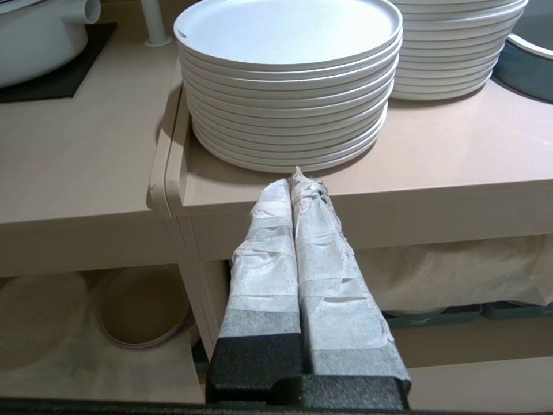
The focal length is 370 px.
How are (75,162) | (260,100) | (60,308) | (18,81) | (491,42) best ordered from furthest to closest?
1. (60,308)
2. (18,81)
3. (491,42)
4. (75,162)
5. (260,100)

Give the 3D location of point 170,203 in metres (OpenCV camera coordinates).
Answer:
(-0.106, -0.004, 0.364)

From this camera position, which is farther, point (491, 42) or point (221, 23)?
point (491, 42)

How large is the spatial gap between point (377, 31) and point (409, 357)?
59.9 cm

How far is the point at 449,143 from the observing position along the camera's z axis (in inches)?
16.95

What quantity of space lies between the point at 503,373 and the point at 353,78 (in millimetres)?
745

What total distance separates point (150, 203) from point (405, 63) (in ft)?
1.130

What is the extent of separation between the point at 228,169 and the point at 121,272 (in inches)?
19.91

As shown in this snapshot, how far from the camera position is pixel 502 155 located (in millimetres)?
415

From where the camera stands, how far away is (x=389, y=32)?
1.186ft

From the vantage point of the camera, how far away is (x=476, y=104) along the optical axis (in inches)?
19.32

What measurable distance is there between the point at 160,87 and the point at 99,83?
0.106 m

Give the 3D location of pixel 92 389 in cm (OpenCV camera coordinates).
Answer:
(-34.7, 34.3, 67.8)

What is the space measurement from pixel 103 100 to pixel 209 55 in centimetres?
29.2

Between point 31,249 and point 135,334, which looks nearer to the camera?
point 31,249

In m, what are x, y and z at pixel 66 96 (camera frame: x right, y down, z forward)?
(-0.317, -0.167, 0.544)

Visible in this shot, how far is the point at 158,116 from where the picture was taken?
494 millimetres

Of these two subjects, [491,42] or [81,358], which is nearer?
[491,42]

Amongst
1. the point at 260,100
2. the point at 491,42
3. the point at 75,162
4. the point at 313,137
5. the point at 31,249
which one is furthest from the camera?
the point at 491,42

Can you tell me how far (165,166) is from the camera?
14.84 inches

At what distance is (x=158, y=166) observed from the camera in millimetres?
376

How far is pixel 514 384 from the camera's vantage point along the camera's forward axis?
82.1cm

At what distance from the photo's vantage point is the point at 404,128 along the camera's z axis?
0.452m
